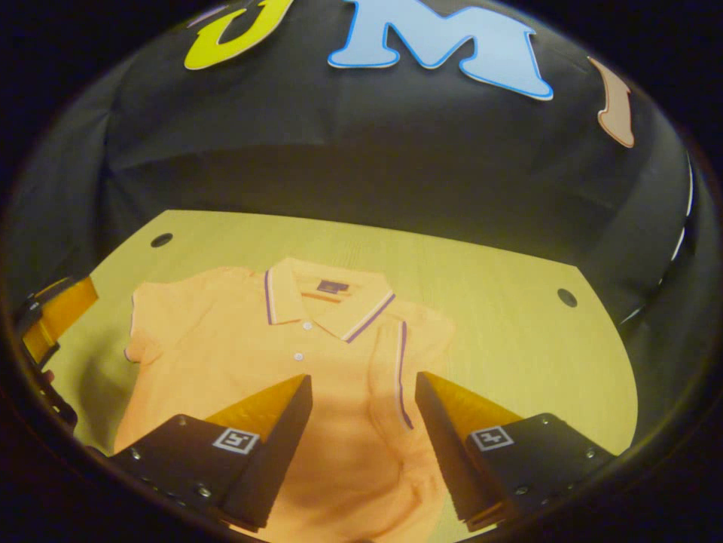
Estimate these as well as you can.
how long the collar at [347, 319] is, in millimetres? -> Roughly 147 mm at its longest.
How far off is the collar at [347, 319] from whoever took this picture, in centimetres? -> Somewhere near 26.4 cm.
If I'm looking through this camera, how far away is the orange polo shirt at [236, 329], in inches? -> 9.3 in or so.
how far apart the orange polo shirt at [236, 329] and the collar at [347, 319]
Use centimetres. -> Around 12.7 cm, point to point.
